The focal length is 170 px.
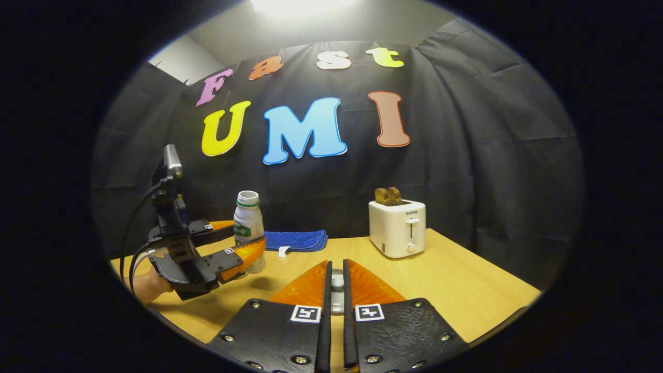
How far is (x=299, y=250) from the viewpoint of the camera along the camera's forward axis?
514mm

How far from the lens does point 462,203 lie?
0.473m

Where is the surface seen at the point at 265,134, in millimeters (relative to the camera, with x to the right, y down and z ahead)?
(-299, -284, 647)

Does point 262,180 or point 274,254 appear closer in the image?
point 274,254

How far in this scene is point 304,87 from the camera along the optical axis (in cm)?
64.7

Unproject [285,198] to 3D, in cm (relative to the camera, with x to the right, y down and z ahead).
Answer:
(-19.6, 3.3, 65.2)

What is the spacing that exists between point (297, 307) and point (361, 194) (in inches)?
22.97

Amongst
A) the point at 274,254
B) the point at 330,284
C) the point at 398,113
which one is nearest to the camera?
the point at 330,284

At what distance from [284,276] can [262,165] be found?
508mm

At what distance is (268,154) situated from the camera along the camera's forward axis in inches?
25.34

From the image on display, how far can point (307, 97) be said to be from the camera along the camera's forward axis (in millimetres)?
641

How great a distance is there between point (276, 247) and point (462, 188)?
2.362 ft

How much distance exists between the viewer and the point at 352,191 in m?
0.631

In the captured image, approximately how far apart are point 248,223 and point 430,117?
2.552 feet

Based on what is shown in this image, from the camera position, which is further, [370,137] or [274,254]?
[370,137]

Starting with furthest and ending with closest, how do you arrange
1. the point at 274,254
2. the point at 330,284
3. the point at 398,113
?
the point at 398,113 > the point at 274,254 > the point at 330,284

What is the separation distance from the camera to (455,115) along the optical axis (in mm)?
468

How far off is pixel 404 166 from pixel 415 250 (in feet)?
1.263

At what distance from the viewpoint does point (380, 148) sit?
0.615 m

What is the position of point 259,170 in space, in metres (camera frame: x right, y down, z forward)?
(-0.313, -0.098, 0.650)

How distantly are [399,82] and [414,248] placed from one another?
82.0 centimetres

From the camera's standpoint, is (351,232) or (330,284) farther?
(351,232)

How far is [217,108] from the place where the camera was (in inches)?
26.53
